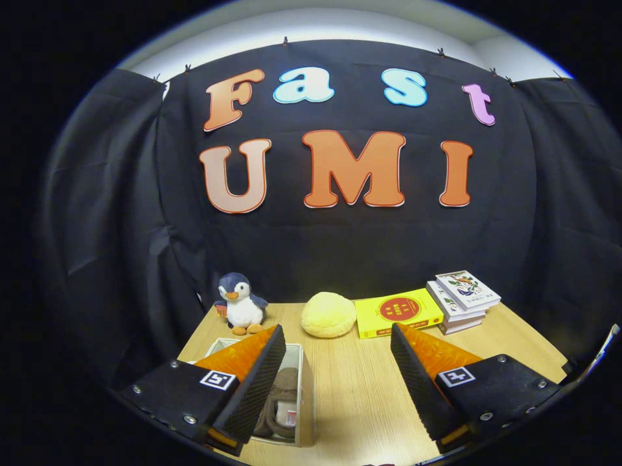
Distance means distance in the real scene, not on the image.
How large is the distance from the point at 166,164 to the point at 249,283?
78.0cm

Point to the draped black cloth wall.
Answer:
(112, 226)

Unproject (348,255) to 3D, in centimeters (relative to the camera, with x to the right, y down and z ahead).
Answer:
(14.3, 9.9, 81.0)

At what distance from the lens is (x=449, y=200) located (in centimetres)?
70.9

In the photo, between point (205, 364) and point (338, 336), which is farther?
point (338, 336)

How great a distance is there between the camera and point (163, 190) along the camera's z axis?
2.709 ft

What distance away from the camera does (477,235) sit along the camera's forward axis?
2.410ft

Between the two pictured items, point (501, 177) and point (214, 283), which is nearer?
point (501, 177)

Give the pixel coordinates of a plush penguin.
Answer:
(240,303)

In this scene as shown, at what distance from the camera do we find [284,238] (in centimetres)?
82.5

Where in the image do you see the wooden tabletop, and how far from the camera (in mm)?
(358, 395), 341 mm

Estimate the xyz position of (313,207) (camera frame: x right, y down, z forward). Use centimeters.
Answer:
(0.7, -10.7, 77.3)

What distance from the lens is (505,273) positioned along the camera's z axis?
2.447 feet

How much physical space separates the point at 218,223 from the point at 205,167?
282 mm

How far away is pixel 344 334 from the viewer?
58.3cm

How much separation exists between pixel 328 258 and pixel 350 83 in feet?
2.673

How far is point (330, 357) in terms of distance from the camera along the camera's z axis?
490mm

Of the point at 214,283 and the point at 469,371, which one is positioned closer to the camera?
the point at 469,371

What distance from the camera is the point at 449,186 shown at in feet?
2.272

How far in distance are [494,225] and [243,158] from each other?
1144 mm

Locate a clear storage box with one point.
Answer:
(295, 388)

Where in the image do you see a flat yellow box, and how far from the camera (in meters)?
(398,312), 0.580 meters
